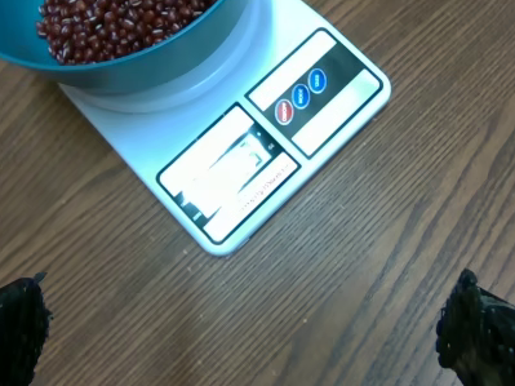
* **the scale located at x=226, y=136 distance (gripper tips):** 16.3 cm
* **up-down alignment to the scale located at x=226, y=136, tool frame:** down 2.8 cm
